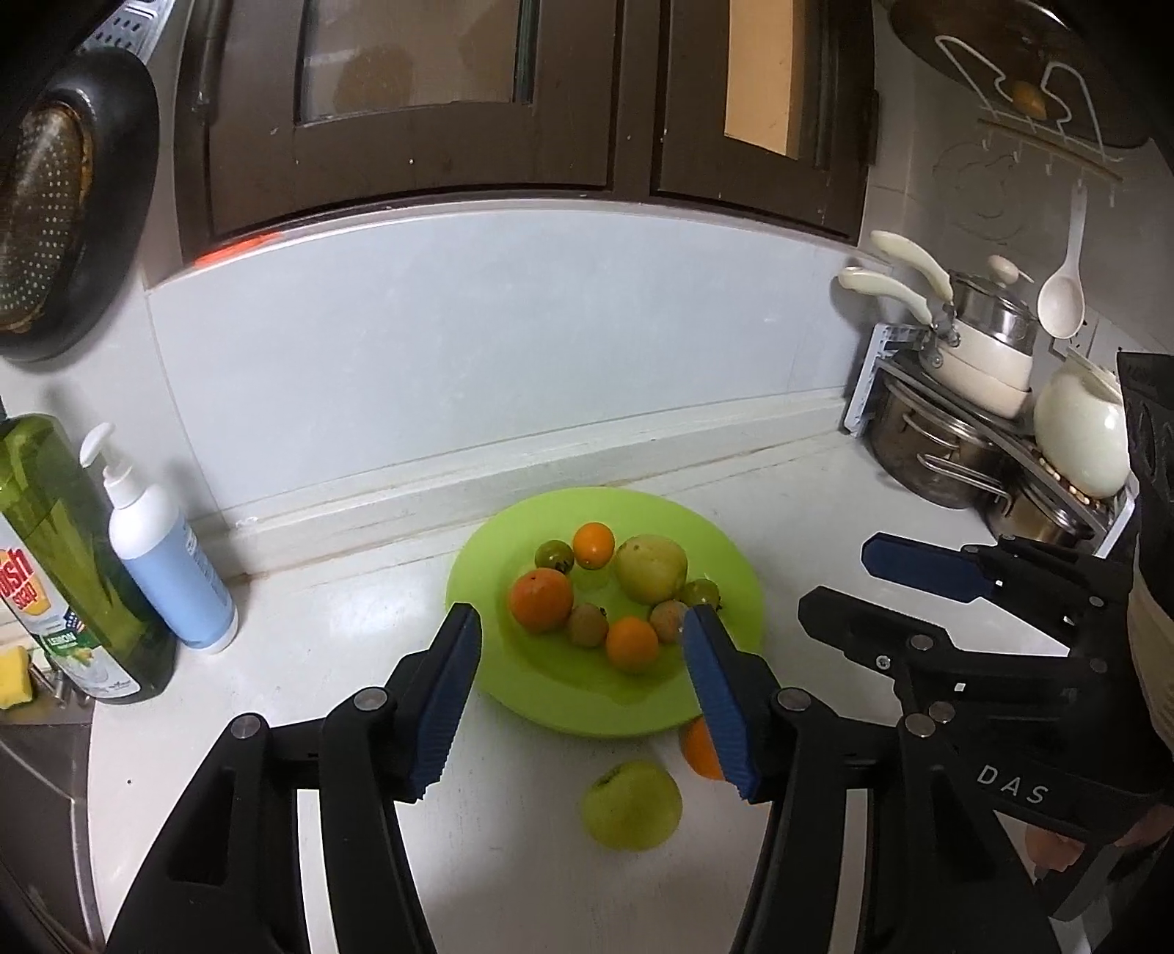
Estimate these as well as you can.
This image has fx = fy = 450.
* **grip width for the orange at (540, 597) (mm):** 43
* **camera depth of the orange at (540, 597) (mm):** 279
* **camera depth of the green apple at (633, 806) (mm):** 171
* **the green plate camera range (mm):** 255
